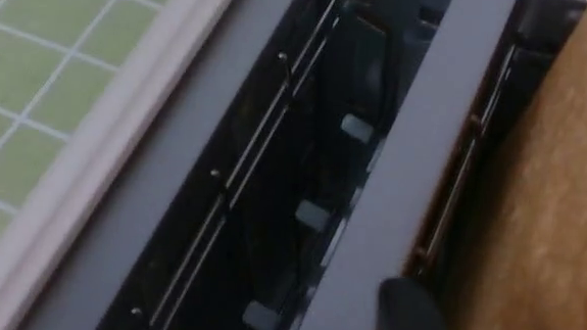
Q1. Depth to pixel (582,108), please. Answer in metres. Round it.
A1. 0.15 metres

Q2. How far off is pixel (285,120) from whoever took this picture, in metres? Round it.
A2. 0.21 metres

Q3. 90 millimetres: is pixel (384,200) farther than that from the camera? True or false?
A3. True

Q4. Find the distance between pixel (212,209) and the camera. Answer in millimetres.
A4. 187 millimetres

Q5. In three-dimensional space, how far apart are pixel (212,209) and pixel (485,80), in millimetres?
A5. 60 millimetres

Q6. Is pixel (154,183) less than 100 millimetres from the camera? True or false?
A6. False

